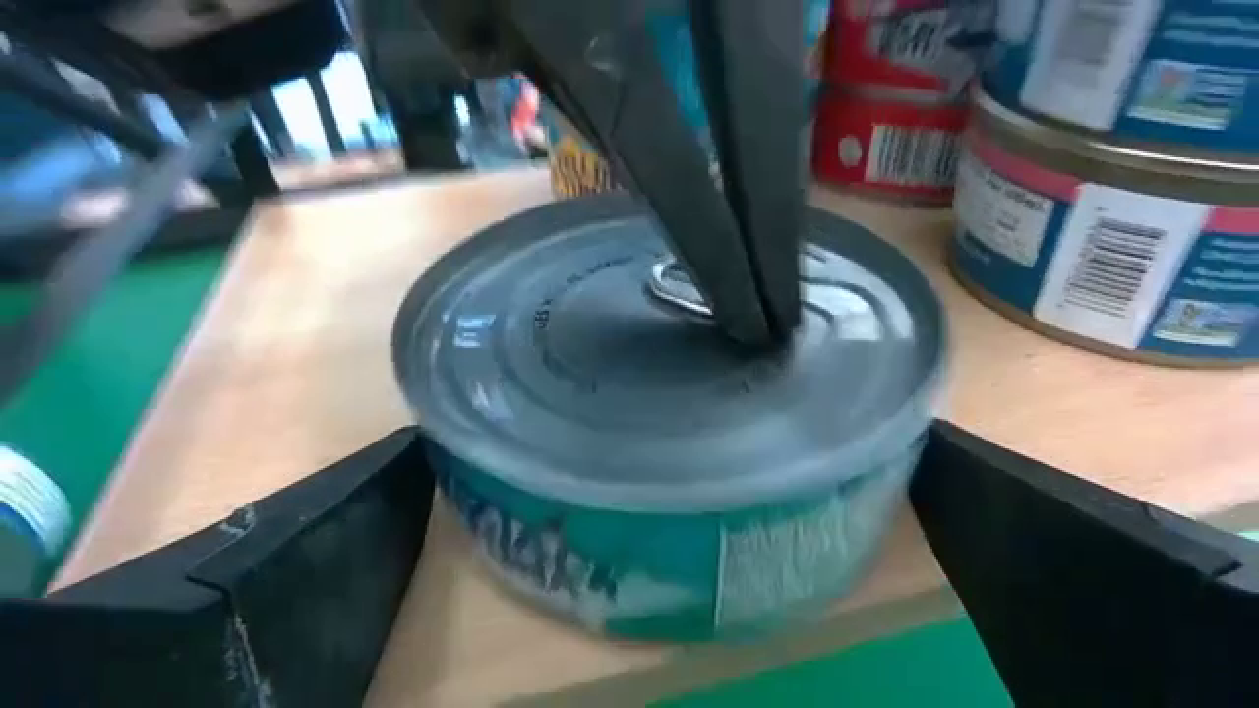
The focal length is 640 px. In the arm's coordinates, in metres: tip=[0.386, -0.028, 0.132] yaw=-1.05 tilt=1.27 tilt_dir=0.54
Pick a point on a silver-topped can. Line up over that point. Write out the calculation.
Silver-topped can: at (604, 512)
Where the gripper would land: (690, 464)
Offset right in the image ≈ -0.011 m
Offset up in the image ≈ -0.029 m
Image right, in the arm's axes = (cos(yaw), sin(yaw)) = (cos(-1.05), sin(-1.05)) = (0.498, -0.867)
Image up, in the arm's axes = (-sin(yaw), cos(yaw)) = (0.867, 0.498)
Move = offset right × image right + offset up × image up = -0.011 × (0.498, -0.867) + (-0.029) × (0.867, 0.498) = (-0.031, -0.005) m
Goal = tip + move = (0.386, -0.028) + (-0.031, -0.005) = (0.355, -0.033) m
Distance to move = √((-0.031)² + (-0.005)²) = 0.031 m
Lined up before moving (within 0.02 m)? 0.031 ≥ 0.02, so no
